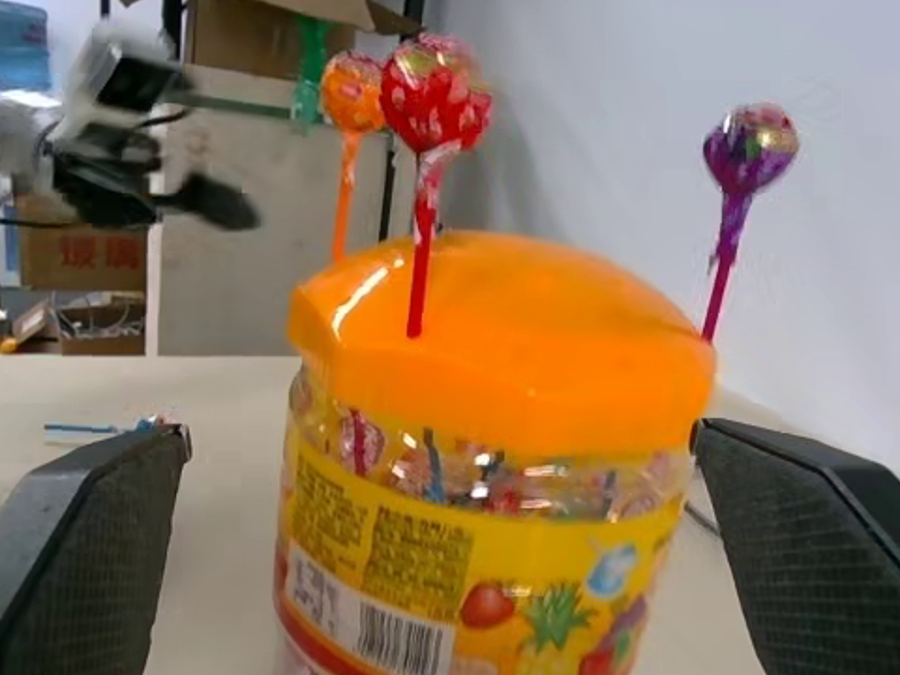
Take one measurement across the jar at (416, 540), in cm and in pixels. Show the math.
Actual size ≈ 12.3 cm
Edge pixels: (279, 533), (664, 555)
Apparent size = √((664 - 279)² + (555 - 533)²) = 386 px
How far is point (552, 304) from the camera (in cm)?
21.2
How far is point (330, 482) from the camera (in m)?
0.22
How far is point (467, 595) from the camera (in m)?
0.21
